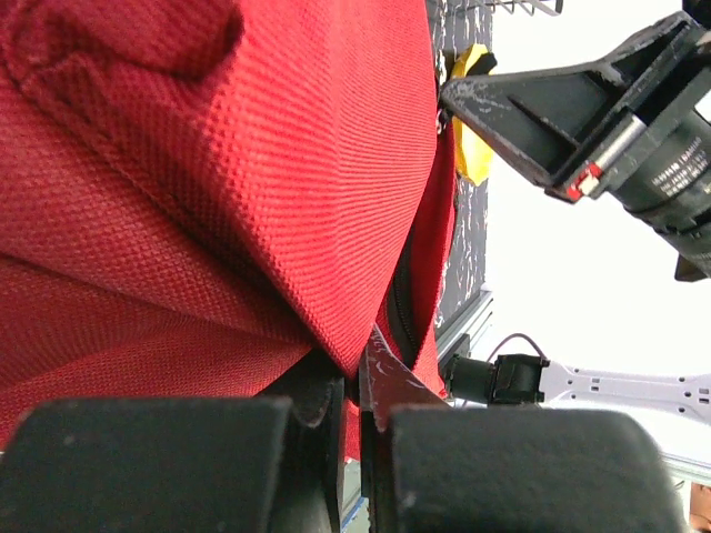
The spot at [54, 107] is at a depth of 60 mm.
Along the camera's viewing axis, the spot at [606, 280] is 806 mm out.
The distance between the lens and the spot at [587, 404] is 550 mm.
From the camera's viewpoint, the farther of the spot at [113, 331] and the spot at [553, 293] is the spot at [553, 293].
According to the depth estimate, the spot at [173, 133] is 61 mm from the camera.
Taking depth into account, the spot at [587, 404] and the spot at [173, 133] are 615 mm apart.
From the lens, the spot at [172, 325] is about 97 mm away.
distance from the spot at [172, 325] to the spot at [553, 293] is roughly 877 mm
